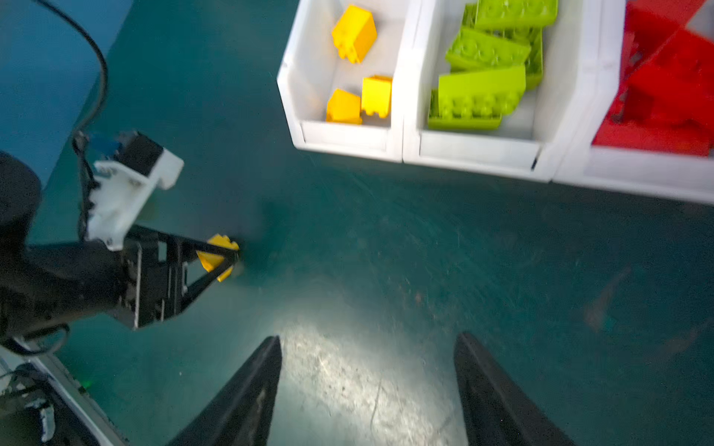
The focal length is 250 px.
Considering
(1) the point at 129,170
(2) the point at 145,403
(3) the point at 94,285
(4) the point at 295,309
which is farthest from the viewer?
(2) the point at 145,403

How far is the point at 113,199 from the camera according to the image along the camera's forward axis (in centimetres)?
20.6

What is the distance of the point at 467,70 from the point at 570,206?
0.15 meters

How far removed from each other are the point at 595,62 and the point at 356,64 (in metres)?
0.22

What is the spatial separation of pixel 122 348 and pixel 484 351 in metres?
0.45

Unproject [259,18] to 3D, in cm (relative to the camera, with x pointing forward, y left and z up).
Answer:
(37.3, 14.4, 27.3)

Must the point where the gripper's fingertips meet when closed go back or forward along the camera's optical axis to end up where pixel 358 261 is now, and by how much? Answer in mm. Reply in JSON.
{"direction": "forward", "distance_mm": 168}

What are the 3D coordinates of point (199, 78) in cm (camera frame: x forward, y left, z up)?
(38.5, 24.2, 19.6)

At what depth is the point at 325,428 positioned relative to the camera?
0.24 meters

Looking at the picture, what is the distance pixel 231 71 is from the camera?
0.37 meters

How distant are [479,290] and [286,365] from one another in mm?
197

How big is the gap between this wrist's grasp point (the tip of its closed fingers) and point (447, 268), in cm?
16.4

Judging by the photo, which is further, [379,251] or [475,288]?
[379,251]

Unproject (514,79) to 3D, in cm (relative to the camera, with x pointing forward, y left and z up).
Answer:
(19.9, -12.7, 10.0)

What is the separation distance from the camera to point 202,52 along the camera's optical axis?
39.4cm

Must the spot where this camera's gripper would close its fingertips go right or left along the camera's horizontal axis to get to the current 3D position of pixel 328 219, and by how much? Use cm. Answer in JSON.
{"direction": "left", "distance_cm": 3.5}

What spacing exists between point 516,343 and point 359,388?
14.5cm

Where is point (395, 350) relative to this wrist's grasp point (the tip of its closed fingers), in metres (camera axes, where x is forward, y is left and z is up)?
(0.141, -0.033, -0.069)

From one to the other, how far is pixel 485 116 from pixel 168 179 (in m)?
0.29

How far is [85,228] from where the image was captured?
188 millimetres

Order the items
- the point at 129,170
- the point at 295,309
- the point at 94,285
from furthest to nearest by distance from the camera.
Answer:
the point at 295,309
the point at 129,170
the point at 94,285

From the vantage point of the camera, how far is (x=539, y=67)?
0.22m

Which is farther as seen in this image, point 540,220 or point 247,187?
point 247,187

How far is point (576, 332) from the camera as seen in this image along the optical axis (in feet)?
0.66

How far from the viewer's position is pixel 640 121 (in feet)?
0.63

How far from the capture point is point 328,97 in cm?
29.9

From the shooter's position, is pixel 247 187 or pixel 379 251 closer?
pixel 379 251
